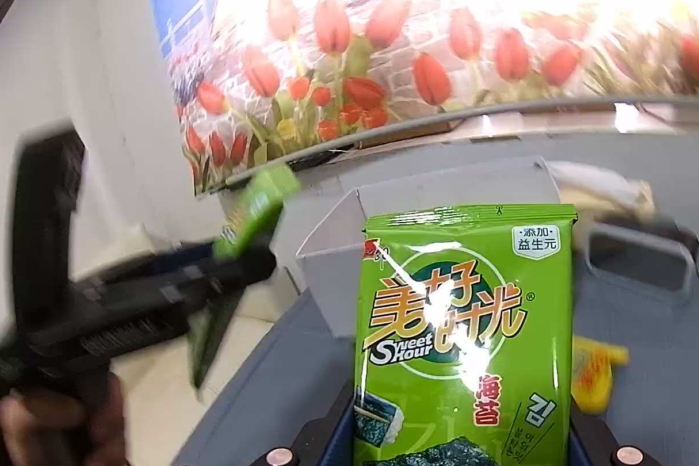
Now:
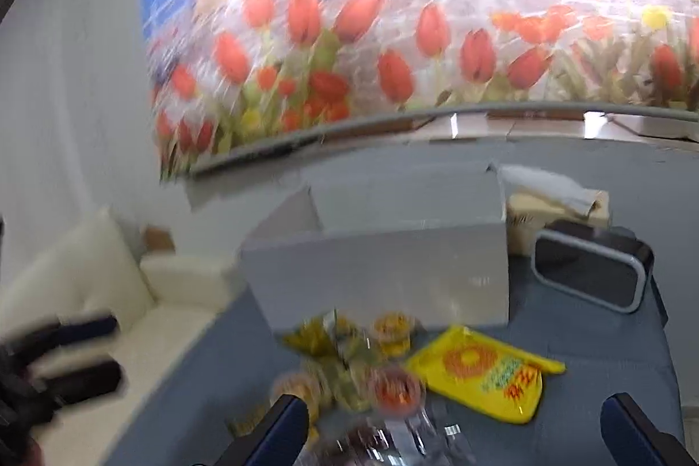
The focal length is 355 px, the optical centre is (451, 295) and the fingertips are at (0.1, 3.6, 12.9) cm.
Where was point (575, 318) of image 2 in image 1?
[631, 307]
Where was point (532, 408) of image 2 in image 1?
[605, 397]
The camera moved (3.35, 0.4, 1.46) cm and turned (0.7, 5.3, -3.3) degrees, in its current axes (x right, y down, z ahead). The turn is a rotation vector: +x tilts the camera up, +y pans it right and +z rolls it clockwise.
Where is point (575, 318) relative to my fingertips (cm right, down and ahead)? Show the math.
Match in image 1: (631, 307)
Lens distortion: too large to triangulate
Depth by eye ≈ 36.0 cm
Right of the camera ≈ 13.1 cm
Down from the camera ≈ 2.4 cm
From the fingertips = (right, down, depth) - fingertips = (13.1, 2.4, 36.0) - (0.1, 3.6, 12.9) = (13.0, -1.2, 23.1) cm
Would the fingertips close on that exact spot? no
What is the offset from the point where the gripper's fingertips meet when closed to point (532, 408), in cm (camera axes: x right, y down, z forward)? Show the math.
Match in image 1: (605, 397)
Lens distortion: too large to triangulate
Depth by eye ≈ 25.4 cm
Right of the camera ≈ 6.1 cm
Down from the camera ≈ 8.6 cm
From the fingertips = (right, down, depth) - fingertips = (6.1, 8.6, 25.4) - (0.1, 3.6, 12.9) = (6.0, 5.0, 12.5) cm
Would the fingertips close on that exact spot? no
